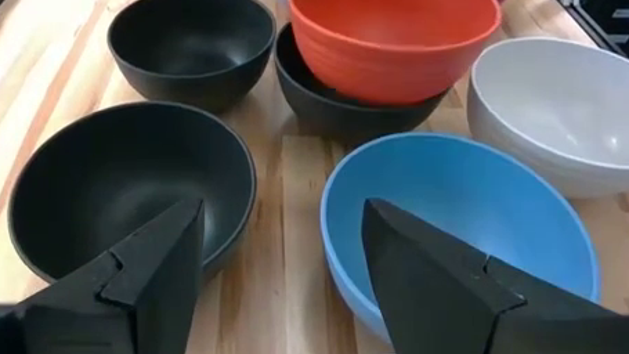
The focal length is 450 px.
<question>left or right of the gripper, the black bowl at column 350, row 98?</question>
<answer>right</answer>
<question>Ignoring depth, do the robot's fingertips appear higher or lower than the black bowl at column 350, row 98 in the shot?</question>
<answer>lower</answer>
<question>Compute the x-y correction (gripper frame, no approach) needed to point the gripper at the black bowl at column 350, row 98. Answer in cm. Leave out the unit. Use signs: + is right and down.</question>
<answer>[6.4, 2.9]</answer>
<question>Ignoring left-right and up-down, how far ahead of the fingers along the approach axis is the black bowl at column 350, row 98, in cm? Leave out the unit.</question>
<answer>23.0</answer>
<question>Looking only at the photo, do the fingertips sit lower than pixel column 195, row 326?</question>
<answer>no</answer>
